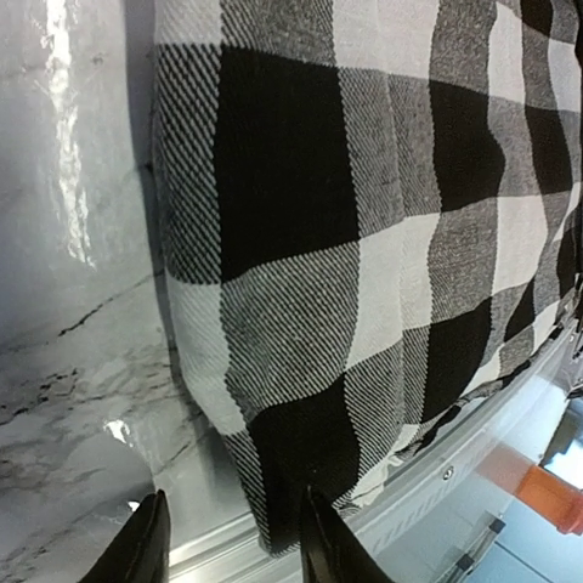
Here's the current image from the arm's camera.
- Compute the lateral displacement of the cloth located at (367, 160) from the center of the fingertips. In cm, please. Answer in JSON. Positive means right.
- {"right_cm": 3.1}
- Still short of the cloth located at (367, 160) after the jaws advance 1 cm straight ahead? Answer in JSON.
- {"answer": true}
